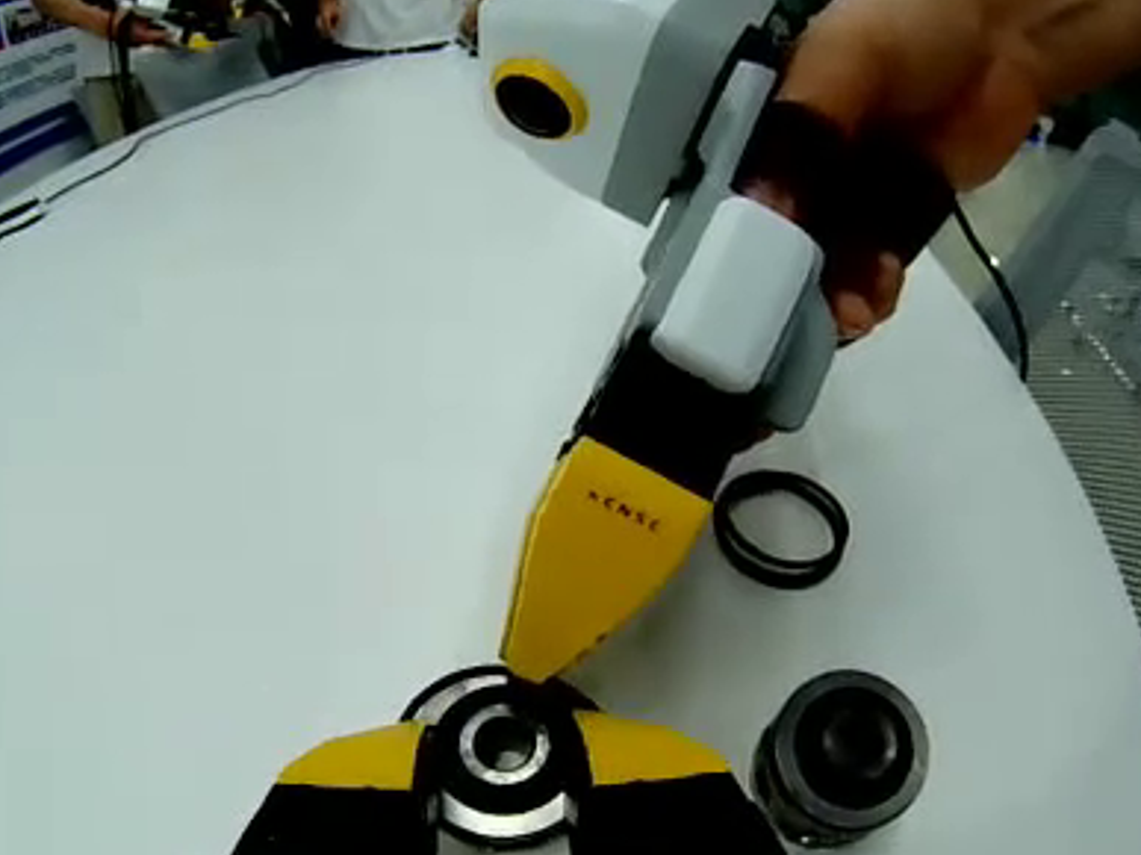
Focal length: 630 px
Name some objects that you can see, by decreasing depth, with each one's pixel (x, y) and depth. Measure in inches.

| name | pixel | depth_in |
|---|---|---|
| black ring | [768, 570] | 6.6 |
| black metal cylinder | [844, 756] | 4.2 |

